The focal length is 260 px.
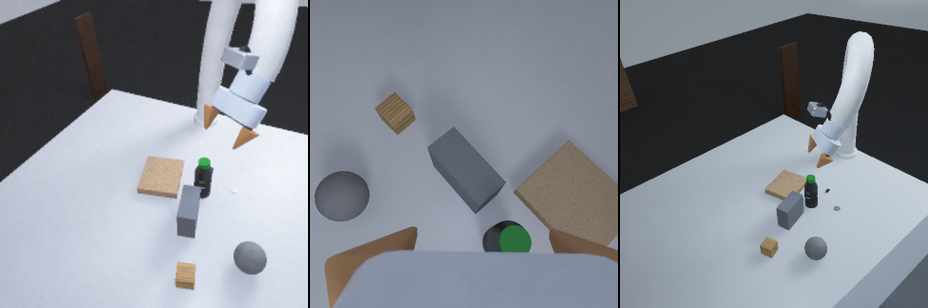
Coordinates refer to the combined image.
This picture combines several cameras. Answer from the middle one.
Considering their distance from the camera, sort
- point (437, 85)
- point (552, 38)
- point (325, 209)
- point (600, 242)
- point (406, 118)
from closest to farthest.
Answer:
1. point (325, 209)
2. point (600, 242)
3. point (406, 118)
4. point (437, 85)
5. point (552, 38)

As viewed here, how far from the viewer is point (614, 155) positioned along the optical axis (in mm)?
409

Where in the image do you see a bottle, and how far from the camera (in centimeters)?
[506, 238], 25.1 centimeters

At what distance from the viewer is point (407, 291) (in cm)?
7.6

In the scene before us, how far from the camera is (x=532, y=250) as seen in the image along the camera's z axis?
0.363 m

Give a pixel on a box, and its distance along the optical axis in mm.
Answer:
(465, 170), 313 mm

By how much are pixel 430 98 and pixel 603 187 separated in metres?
0.296

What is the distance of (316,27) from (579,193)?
21.05 inches

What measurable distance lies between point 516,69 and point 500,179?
237 millimetres

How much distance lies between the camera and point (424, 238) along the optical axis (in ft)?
1.201

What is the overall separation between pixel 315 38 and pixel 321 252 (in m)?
0.374

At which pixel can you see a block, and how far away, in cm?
(395, 113), 38.6 cm

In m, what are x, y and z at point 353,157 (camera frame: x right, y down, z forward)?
(-0.171, 0.004, 0.404)

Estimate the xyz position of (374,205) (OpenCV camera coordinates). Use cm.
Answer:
(-13.0, 7.5, 38.0)

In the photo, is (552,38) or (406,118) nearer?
(406,118)

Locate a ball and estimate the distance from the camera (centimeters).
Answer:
(342,196), 32.1 centimeters

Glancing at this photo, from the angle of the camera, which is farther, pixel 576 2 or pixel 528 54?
pixel 576 2

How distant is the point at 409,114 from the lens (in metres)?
0.398

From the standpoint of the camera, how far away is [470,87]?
0.446 meters

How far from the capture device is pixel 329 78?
450 mm

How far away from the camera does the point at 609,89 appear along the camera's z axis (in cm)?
44.8
